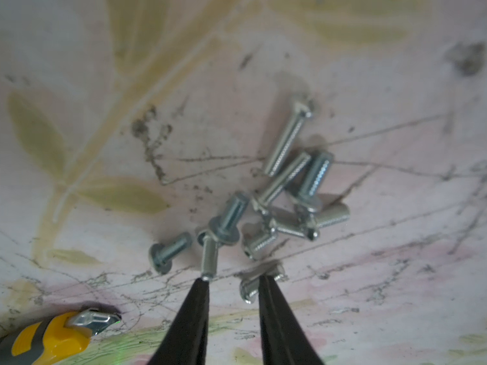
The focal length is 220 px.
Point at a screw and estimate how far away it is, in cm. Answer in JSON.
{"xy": [161, 254], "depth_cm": 8.8}
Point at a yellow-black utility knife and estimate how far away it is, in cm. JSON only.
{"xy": [58, 337], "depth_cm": 12.2}
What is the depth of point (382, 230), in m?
0.083
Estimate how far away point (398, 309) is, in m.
0.125
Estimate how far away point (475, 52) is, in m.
0.047
